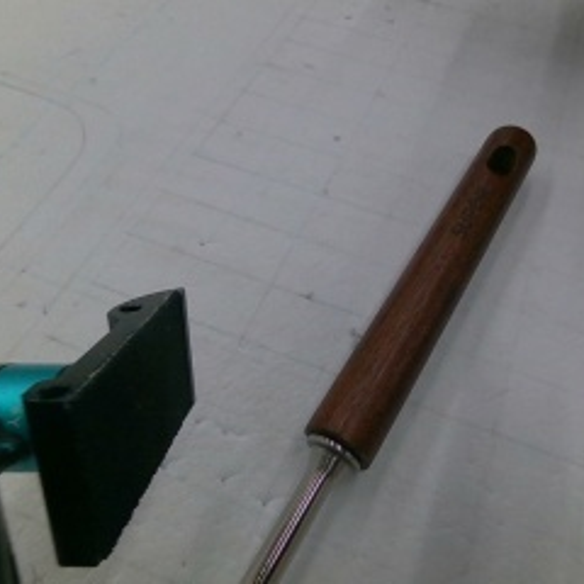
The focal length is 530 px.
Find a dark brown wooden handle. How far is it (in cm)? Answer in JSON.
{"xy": [356, 414], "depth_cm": 11.9}
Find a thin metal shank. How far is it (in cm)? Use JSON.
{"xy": [334, 456], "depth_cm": 12.8}
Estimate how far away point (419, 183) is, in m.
0.184
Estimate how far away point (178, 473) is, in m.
0.125
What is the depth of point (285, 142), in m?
0.190
